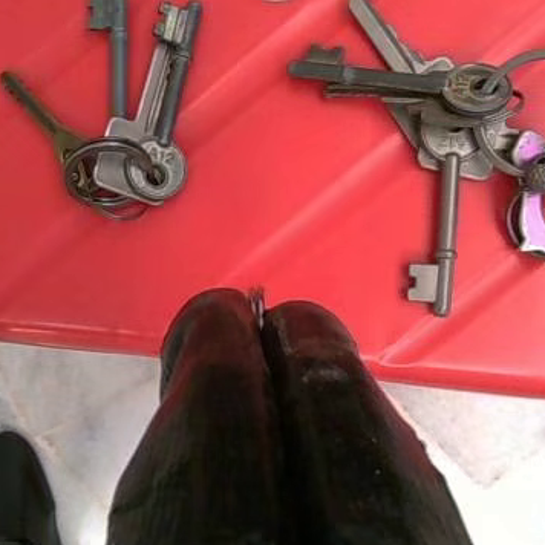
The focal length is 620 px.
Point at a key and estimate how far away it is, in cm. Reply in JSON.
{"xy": [150, 129], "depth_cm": 20.1}
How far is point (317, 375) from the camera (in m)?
0.069
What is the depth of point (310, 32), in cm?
19.8
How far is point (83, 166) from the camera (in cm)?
20.3
